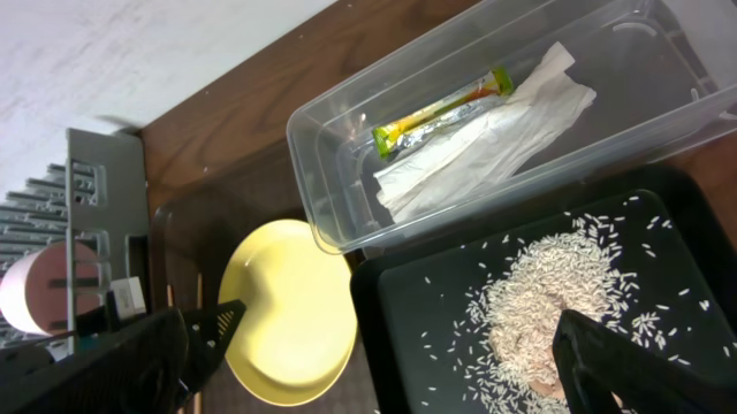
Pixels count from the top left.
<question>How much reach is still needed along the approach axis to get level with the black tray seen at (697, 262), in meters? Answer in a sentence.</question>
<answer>Along the tool axis, the black tray seen at (697, 262) sits beyond the tool tip by 0.159 meters.</answer>
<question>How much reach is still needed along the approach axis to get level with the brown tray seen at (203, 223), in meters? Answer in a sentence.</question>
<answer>Along the tool axis, the brown tray seen at (203, 223) sits beyond the tool tip by 0.357 meters.</answer>
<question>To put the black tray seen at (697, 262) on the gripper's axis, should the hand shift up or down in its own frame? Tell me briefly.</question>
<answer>It's down.</answer>
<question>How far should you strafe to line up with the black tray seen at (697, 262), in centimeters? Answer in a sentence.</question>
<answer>Laterally, the black tray seen at (697, 262) lies away from the gripper tips by 24.2 centimeters to the right.</answer>
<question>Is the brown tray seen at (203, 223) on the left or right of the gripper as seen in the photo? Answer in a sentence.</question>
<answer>Relative to the end effector, the brown tray seen at (203, 223) falls on the left.</answer>
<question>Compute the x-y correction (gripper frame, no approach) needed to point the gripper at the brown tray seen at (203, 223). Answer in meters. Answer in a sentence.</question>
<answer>The gripper should go 0.213 meters to the left and 0.151 meters down.</answer>
